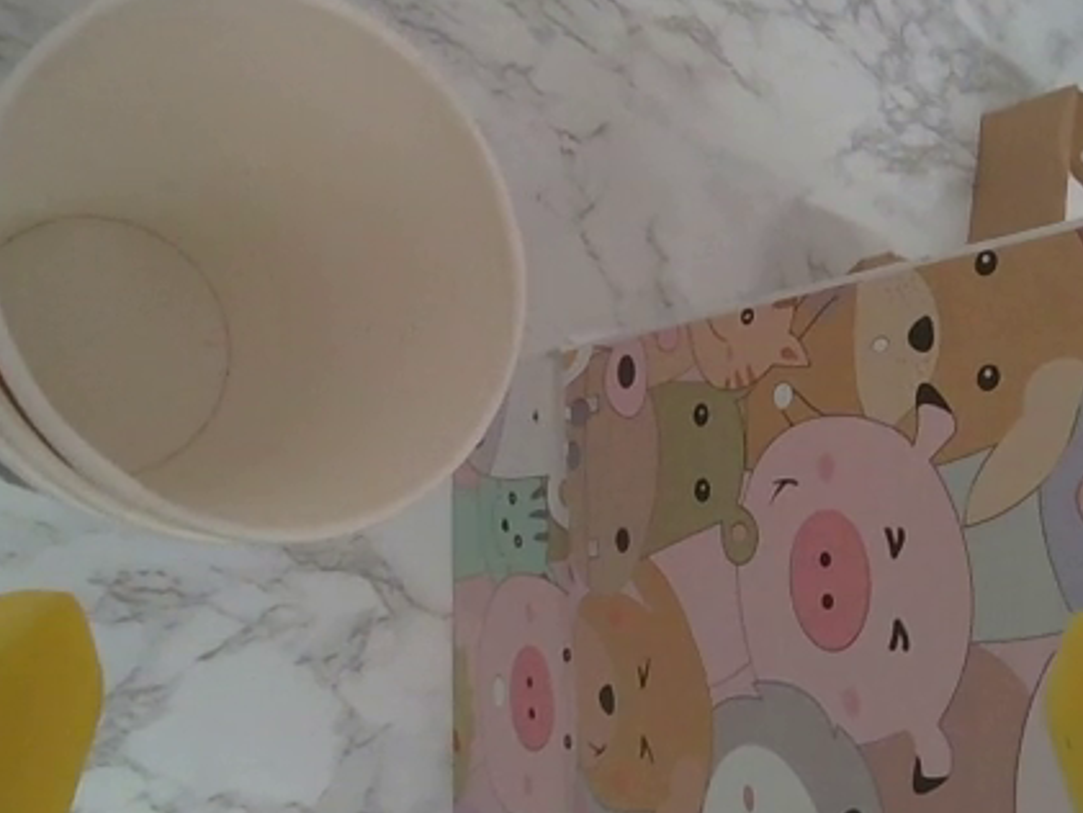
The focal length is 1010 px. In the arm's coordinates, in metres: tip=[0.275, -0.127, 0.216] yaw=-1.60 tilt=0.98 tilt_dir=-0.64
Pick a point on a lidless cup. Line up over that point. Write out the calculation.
Lidless cup: pixel (235, 245)
Going straight down, the gripper lands at: (45, 601)
Offset right in the picture ≈ 0.018 m
Offset up in the picture ≈ 0.082 m
Picture right, in the arm's axes = (cos(yaw), sin(yaw)) = (cos(-1.60), sin(-1.60)) = (-0.029, -1.000)
Picture up, in the arm's axes = (-sin(yaw), cos(yaw)) = (1.000, -0.029)
Move = offset right × picture right + offset up × picture up = 0.018 × (-0.029, -1.000) + 0.082 × (1.000, -0.029) = (0.081, -0.020) m
Target = tip + move = (0.275, -0.127) + (0.081, -0.020) = (0.356, -0.147) m
Distance to move = √(0.081² + (-0.020)²) = 0.083 m
Lined up already (within 0.02 m)? 0.083 ≥ 0.02, so no
